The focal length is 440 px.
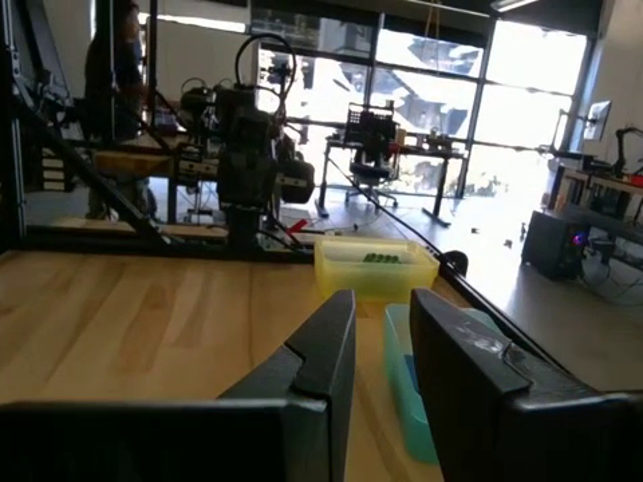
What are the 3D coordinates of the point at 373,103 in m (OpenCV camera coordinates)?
(0.548, -1.445, 4.566)

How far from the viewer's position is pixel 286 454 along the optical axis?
3.6 centimetres

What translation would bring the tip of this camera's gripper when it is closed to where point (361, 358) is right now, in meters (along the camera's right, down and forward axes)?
(0.029, 0.120, 0.407)

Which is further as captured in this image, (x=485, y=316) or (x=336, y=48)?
(x=336, y=48)

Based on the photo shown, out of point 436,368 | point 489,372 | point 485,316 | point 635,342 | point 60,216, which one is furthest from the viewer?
point 635,342

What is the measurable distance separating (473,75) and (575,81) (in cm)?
124.3

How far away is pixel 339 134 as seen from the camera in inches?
174.65

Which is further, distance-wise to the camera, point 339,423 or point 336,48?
point 336,48

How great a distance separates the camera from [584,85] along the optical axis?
15.388 feet

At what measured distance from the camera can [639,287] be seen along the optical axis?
3200 millimetres

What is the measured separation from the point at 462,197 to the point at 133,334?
478.0cm

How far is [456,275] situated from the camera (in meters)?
0.779

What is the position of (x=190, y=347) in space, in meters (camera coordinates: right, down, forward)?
(-0.146, 0.119, 0.502)

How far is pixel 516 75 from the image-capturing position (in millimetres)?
4658

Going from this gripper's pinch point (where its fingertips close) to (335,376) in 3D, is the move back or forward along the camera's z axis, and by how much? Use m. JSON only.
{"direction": "back", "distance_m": 0.043}

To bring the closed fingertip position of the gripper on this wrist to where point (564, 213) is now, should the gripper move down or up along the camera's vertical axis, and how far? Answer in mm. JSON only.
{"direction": "up", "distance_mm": 250}

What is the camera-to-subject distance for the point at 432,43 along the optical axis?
14.817 feet

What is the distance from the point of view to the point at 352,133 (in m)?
4.345

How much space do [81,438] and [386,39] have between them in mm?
4941

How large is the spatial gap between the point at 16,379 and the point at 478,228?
15.056 feet

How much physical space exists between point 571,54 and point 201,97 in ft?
17.488

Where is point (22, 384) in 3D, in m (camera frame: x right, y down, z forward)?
(-0.272, 0.131, 0.416)

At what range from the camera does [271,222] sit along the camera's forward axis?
0.823 metres

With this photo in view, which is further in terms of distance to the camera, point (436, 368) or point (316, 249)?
point (316, 249)

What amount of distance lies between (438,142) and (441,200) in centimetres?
61.9

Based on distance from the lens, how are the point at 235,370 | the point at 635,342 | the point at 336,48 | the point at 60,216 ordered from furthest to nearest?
the point at 336,48 > the point at 635,342 > the point at 60,216 > the point at 235,370

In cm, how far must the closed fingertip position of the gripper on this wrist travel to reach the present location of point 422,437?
29.4
